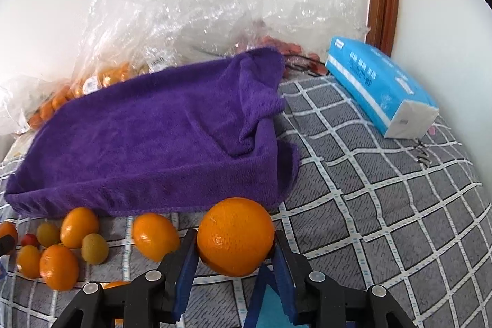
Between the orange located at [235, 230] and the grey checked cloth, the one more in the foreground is the orange.
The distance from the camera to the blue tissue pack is 15 cm.
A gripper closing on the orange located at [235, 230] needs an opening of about 4 cm.
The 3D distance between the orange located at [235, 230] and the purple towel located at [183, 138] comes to 14 cm.
